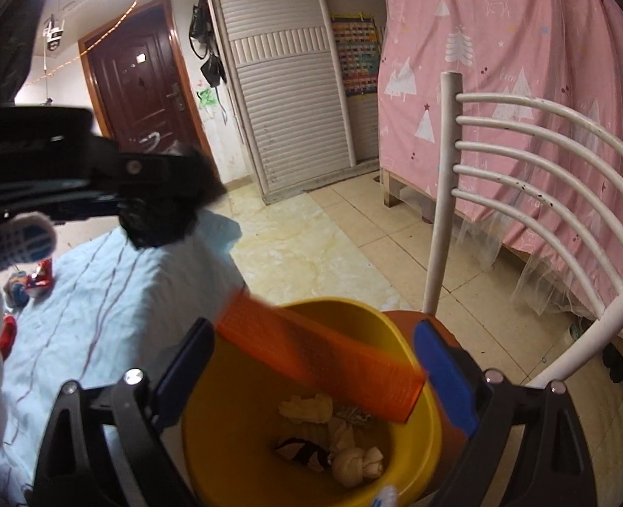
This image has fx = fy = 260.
Estimate how far from the lens the orange strip at x=322, y=356 is. (in cm) A rough figure will do. Digits only.
Answer: 10
Estimate how far from the lens the spot at x=126, y=104 is. (in cm) A rough figure will do. Digits only.
Answer: 157
Estimate how far from the lens the spot at x=228, y=60 is. (in cm) A rough figure will do. Digits only.
Answer: 125
Estimate how far from the lens the spot at x=443, y=311 is. (in cm) A rough figure will do. Digits only.
Answer: 94
Estimate how far from the lens the knotted beige rag at x=358, y=462 is. (in cm) A rough figure will do. Digits only.
Answer: 26
Estimate how far from the lens the spot at x=514, y=183 is. (in cm) A rough figure will do. Digits only.
Answer: 24
farther from camera: the spot at x=332, y=424 than the spot at x=424, y=166? Yes or no?
Answer: no
Could you estimate how far the spot at x=403, y=429 is from the camera? (in cm) A rough figure will do. Digits only.
Answer: 25
